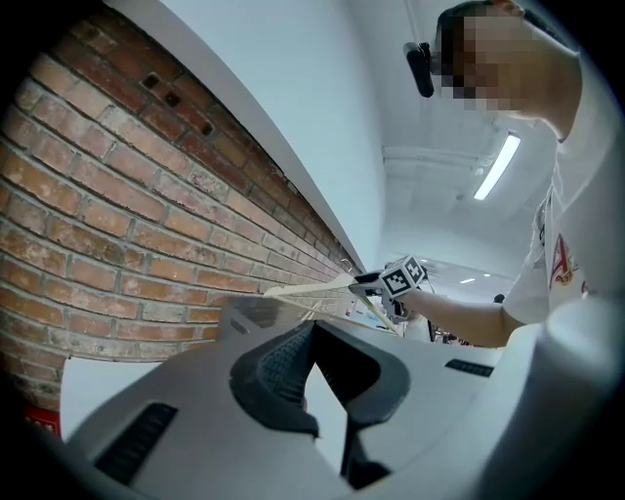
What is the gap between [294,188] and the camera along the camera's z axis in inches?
23.58

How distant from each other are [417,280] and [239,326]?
43.6cm

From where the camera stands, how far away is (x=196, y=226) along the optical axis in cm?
31.5

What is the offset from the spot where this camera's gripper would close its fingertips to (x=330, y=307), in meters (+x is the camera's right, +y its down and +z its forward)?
(0.167, 0.497, 1.240)

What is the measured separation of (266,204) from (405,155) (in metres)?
1.904

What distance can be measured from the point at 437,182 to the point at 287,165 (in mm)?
2748

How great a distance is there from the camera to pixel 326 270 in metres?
1.079

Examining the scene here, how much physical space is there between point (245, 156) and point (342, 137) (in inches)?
18.08

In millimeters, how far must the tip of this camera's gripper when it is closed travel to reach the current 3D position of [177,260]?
380

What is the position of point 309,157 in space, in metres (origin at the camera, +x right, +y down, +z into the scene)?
(-0.010, -0.286, 0.416)

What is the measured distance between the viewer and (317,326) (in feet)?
0.325

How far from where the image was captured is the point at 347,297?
1855mm

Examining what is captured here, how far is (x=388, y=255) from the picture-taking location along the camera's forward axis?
2.837 m

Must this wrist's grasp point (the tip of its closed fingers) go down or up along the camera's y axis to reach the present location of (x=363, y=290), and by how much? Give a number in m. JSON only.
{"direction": "down", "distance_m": 0.063}

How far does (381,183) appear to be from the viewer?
176.9cm

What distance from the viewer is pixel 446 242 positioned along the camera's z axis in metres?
2.426

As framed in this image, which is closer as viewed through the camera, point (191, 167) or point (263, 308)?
point (191, 167)

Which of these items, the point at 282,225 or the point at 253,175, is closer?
the point at 253,175

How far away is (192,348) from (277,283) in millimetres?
403

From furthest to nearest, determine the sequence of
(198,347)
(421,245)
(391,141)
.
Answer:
(421,245)
(391,141)
(198,347)

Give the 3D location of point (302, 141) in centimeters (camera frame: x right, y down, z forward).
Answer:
(-2.9, -31.5, 37.1)

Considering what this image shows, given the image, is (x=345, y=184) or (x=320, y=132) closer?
(x=320, y=132)

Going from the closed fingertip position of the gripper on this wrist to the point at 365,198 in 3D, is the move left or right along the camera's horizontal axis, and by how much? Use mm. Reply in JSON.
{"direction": "right", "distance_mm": 423}

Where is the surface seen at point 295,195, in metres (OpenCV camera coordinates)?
(-0.072, -0.233, 0.615)

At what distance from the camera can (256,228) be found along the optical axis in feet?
1.583

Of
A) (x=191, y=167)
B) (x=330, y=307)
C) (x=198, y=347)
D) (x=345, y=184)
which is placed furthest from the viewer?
(x=330, y=307)

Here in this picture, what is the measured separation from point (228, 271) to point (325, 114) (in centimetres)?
64.7
